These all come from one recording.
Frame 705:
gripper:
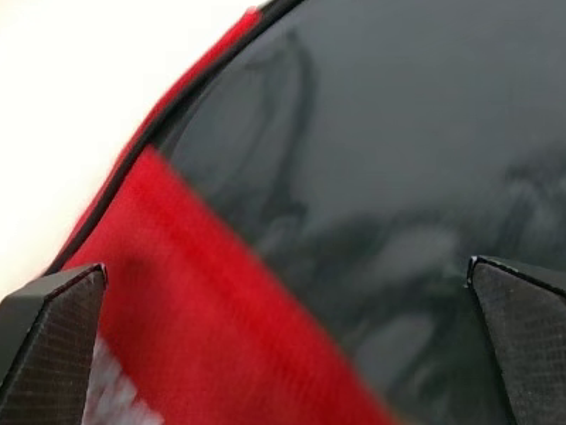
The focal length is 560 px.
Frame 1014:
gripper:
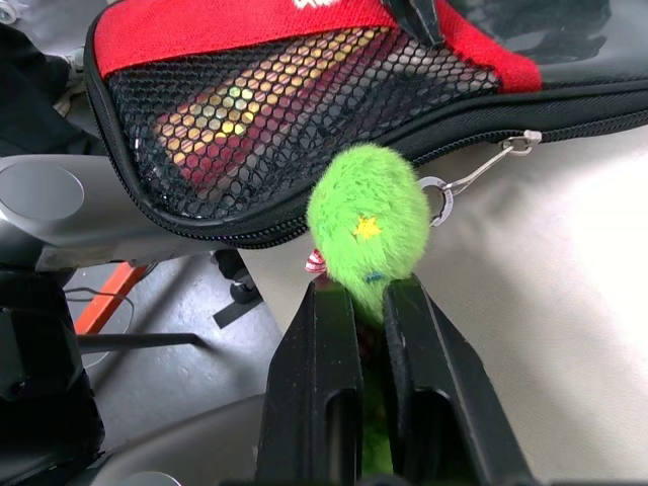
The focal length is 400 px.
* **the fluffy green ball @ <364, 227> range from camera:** 8.1 centimetres
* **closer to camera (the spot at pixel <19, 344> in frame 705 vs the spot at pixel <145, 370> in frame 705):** the spot at pixel <19, 344> in frame 705
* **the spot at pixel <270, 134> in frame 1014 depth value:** 12.7 centimetres
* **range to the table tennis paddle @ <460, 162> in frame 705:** 12.7 centimetres
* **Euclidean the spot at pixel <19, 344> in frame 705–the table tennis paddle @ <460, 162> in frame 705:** 9.8 centimetres
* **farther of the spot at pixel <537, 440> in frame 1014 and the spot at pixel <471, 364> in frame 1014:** the spot at pixel <537, 440> in frame 1014
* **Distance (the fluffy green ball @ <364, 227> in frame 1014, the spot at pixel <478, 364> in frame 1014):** 3.3 centimetres
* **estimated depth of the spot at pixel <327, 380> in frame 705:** 10.1 centimetres
